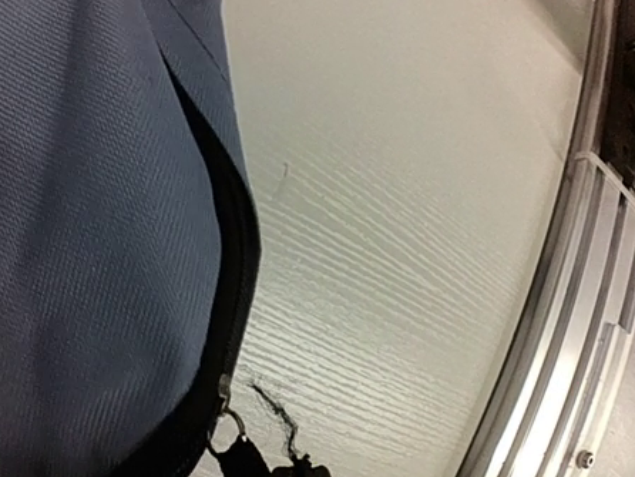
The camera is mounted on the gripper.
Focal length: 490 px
Range to the spot at pixel (349, 472)? Give it in m. Digits only.
0.199
Identify whichever of the spot at pixel (546, 134) and the spot at pixel (454, 345) lies farther from the camera.
spot at pixel (546, 134)
How far is the spot at pixel (302, 278) from where the picture was taken? Give it in m. Digits only.
0.201
Estimate the true distance between the spot at pixel (546, 134) and the spot at pixel (349, 472). Give it in m. Digits only.
0.223
